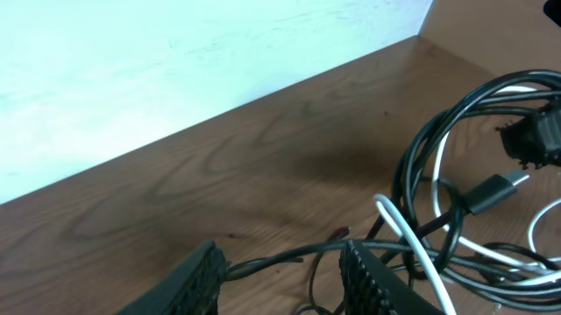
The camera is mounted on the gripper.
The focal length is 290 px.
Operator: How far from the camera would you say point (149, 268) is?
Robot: about 14.1 in
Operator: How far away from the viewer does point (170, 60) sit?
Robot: about 16.6 in
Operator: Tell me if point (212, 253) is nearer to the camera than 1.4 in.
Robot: nope
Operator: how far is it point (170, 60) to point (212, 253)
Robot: about 15.8 in
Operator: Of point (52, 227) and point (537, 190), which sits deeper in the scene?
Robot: point (537, 190)
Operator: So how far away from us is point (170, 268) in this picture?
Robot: about 14.2 in
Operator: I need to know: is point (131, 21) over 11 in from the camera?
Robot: yep
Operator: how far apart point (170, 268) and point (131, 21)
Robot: about 12.4 in
